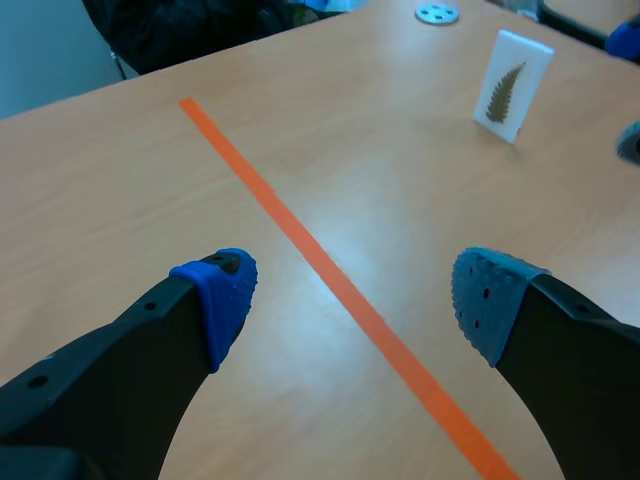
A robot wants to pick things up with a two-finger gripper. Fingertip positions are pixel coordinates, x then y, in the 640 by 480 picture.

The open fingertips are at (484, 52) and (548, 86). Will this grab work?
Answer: Yes

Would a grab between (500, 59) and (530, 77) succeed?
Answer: No

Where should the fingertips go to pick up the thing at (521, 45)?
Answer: [[484, 51], [548, 87]]

